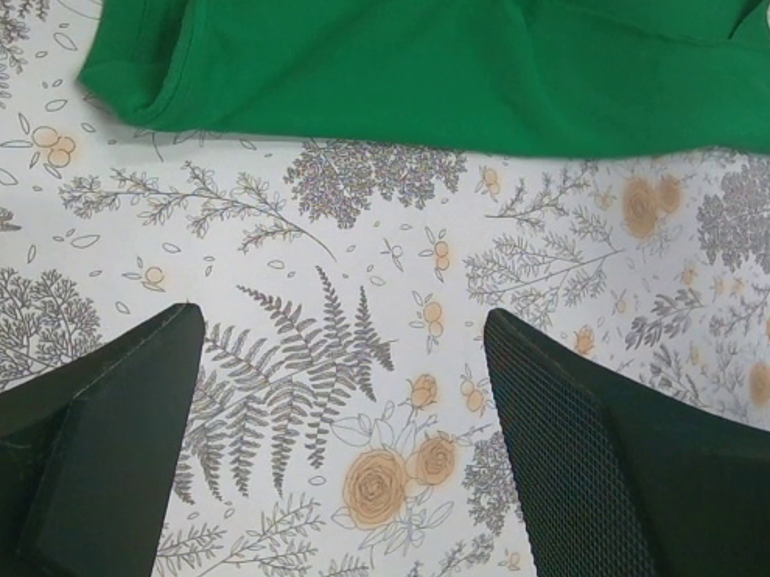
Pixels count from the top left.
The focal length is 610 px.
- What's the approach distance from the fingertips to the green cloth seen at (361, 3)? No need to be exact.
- 21cm.
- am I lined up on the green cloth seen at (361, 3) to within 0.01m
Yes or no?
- No.
